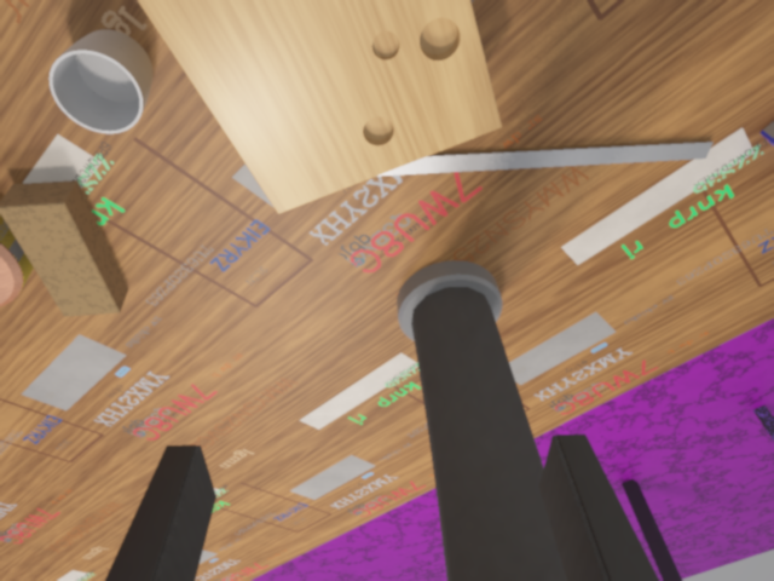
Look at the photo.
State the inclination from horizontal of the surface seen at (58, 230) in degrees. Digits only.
0
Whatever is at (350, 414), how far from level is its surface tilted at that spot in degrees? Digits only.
0
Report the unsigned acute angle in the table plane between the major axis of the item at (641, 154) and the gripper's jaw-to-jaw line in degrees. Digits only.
0
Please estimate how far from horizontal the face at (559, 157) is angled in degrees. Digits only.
0
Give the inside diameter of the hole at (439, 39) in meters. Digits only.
0.020
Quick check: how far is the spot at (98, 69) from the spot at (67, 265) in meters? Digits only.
0.140
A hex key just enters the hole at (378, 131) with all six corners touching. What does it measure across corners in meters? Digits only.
0.016
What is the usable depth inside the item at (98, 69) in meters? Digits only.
0.032
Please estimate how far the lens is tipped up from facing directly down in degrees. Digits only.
44
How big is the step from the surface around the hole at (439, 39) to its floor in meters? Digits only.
0.008
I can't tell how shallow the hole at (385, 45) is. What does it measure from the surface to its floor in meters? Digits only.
0.004
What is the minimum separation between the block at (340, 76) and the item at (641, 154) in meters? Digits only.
0.005
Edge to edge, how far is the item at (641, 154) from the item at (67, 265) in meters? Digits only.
0.145
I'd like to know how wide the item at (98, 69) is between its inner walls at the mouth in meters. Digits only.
0.042
